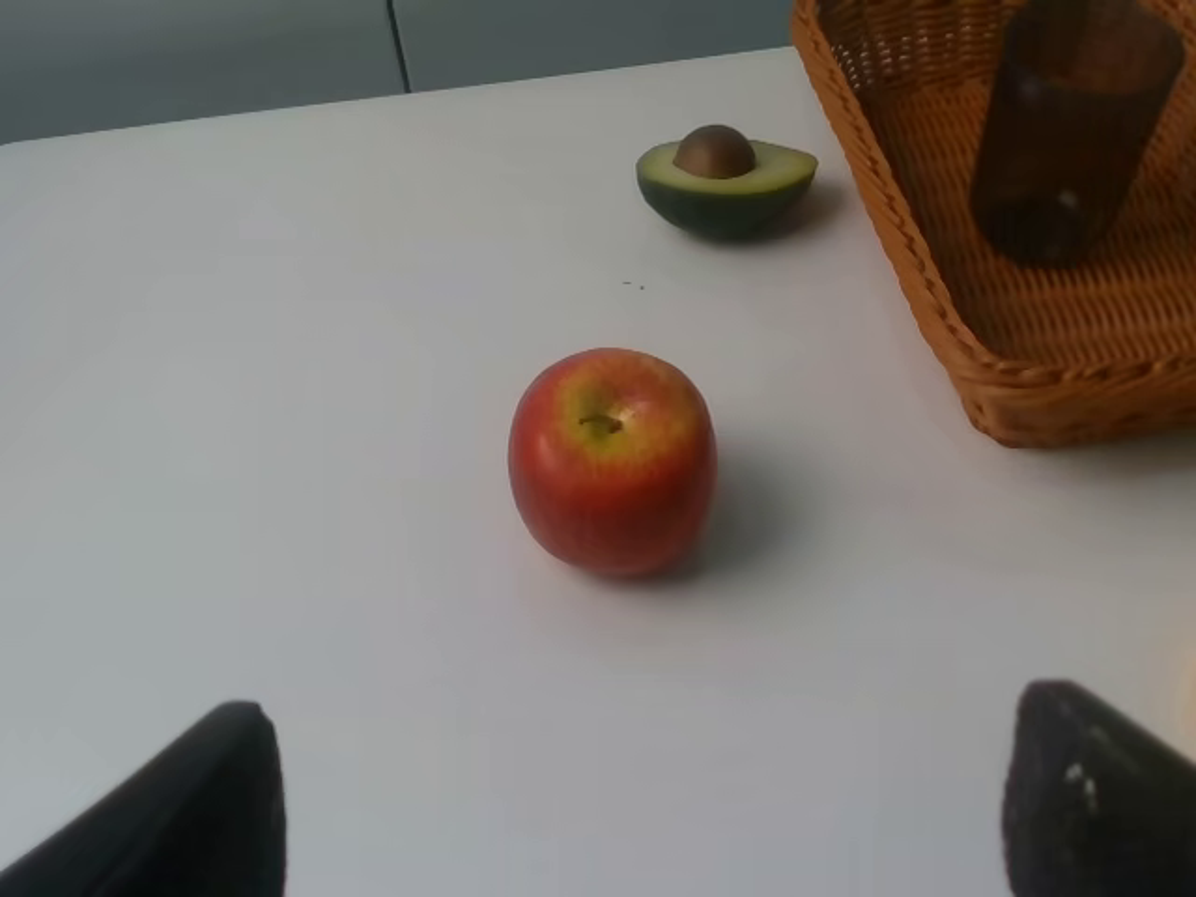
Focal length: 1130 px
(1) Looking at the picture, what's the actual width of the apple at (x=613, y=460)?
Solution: 7.5 centimetres
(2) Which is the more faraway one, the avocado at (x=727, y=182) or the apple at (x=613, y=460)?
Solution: the avocado
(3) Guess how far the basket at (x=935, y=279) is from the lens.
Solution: 43.7 centimetres
